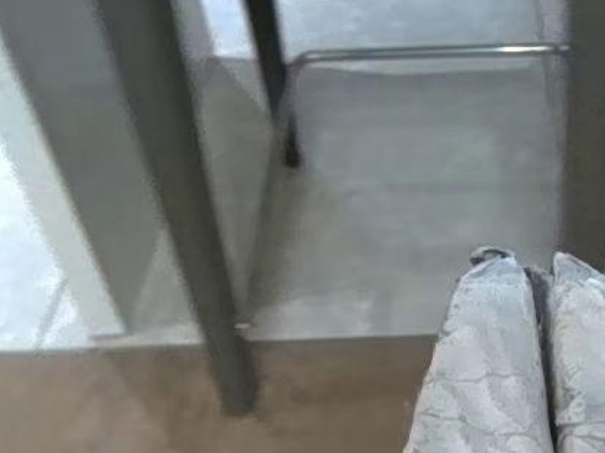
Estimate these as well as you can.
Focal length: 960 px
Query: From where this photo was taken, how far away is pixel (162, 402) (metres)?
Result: 1.008 m
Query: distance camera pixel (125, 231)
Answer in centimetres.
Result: 110.9 cm
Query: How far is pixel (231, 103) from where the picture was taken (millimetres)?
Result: 1434 mm
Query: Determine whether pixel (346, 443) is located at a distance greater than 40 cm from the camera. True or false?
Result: true
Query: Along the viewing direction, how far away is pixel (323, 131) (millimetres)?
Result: 1348 mm
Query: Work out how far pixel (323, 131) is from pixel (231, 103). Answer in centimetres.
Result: 16.0 cm
